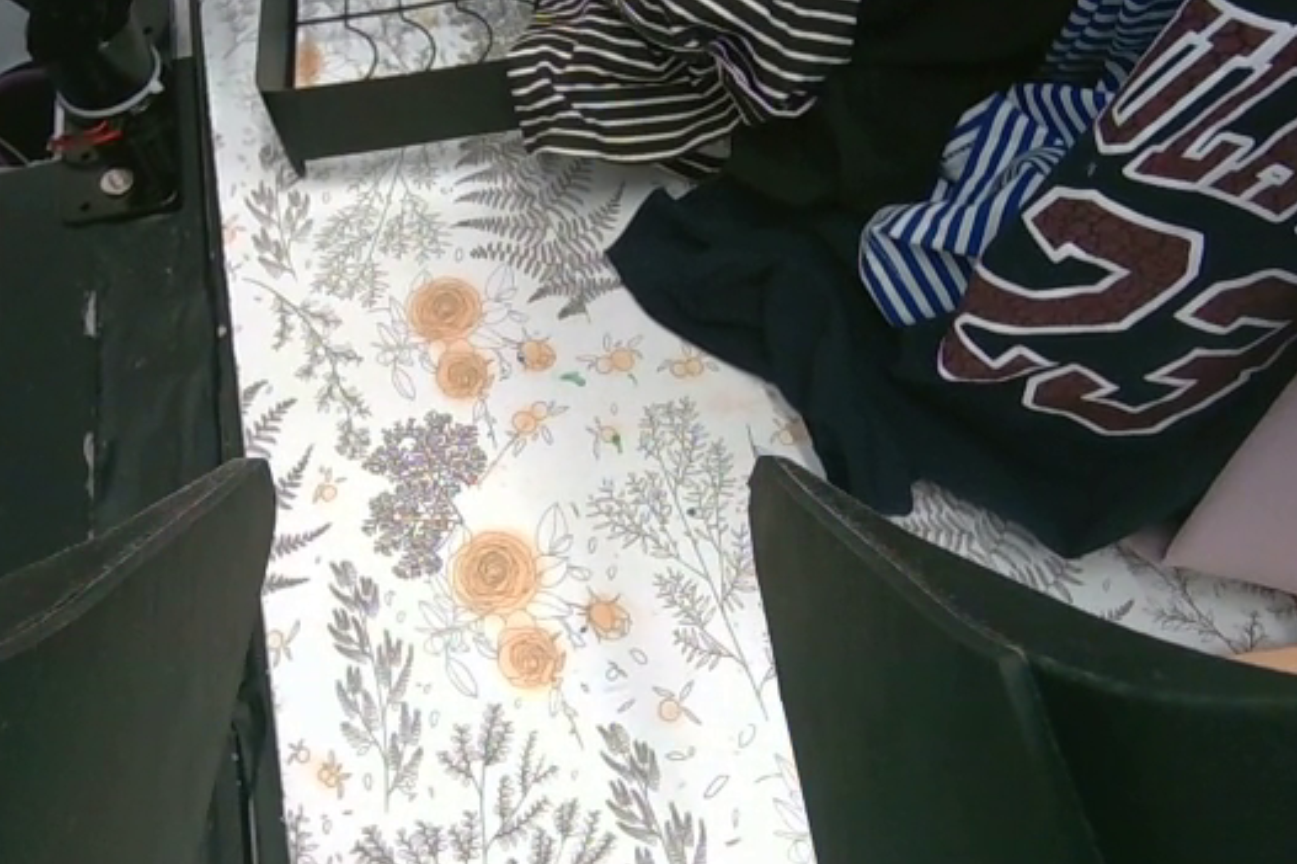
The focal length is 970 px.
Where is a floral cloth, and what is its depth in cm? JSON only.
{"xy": [535, 742], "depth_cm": 41.0}
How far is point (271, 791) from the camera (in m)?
0.406
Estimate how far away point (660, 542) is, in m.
0.450
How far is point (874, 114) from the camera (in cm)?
45.3
